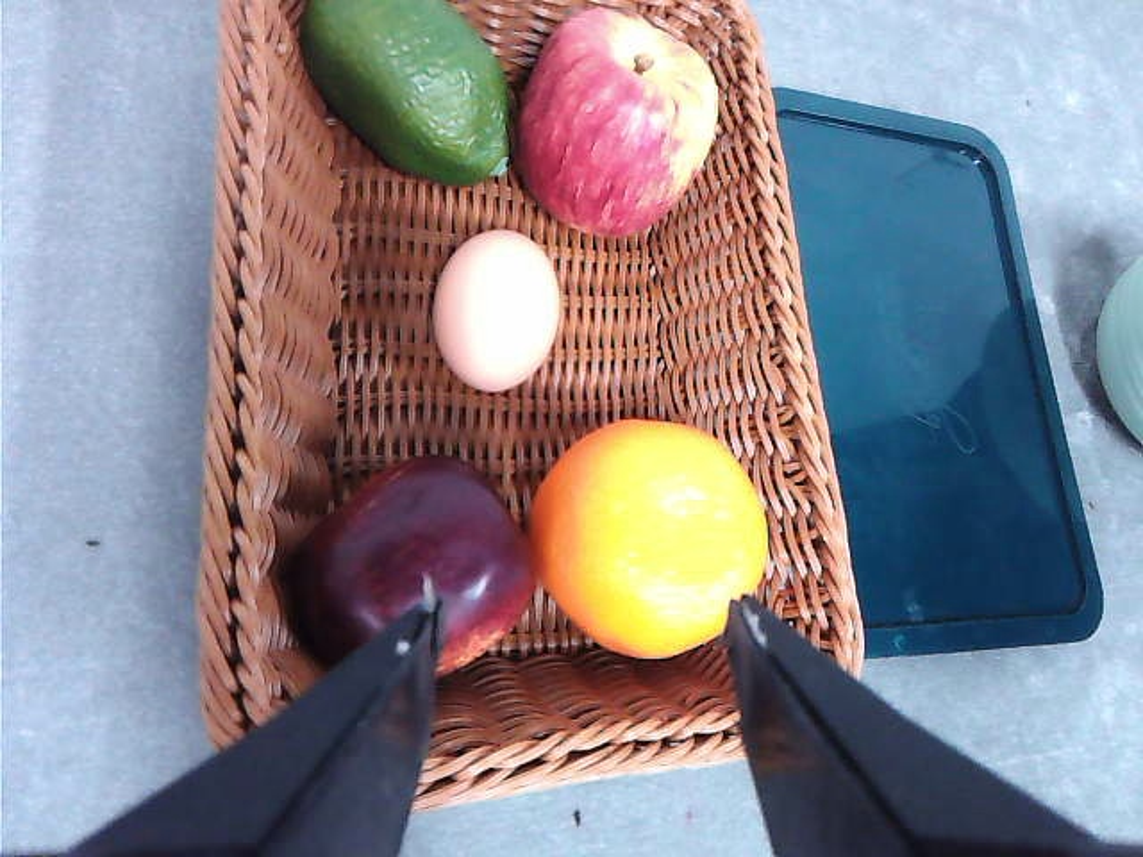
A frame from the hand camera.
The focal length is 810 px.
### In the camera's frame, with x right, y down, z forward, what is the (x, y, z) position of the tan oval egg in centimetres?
(-3.2, -4.6, 27.0)

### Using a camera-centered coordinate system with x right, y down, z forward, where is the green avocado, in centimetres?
(-6.4, -11.8, 26.7)

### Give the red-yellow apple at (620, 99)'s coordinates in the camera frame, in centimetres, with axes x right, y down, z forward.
(0.9, -10.9, 27.1)

